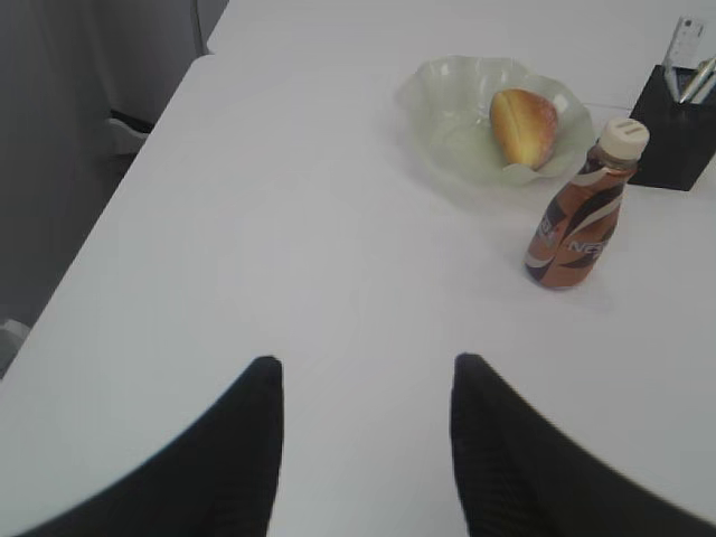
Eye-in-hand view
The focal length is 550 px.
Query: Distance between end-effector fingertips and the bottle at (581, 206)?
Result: roughly 37.5 cm
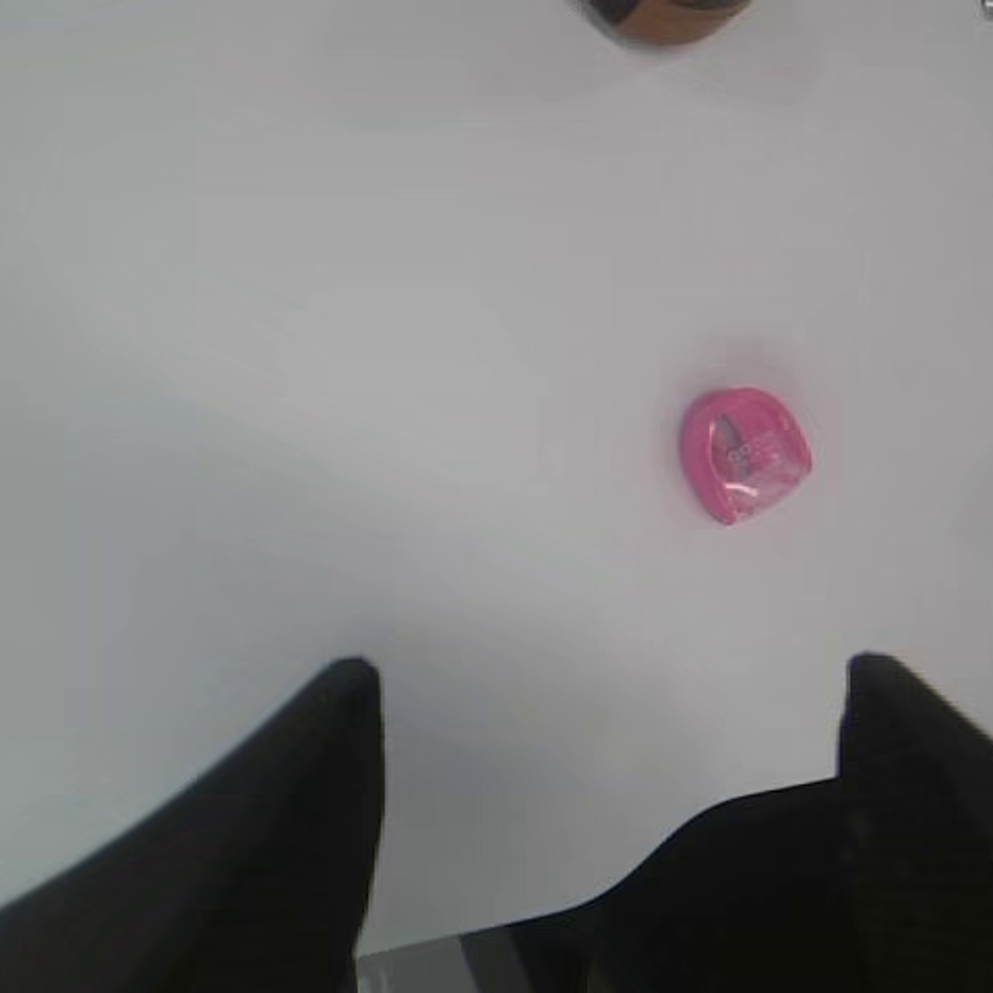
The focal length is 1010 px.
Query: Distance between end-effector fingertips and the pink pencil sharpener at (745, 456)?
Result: roughly 20.5 cm
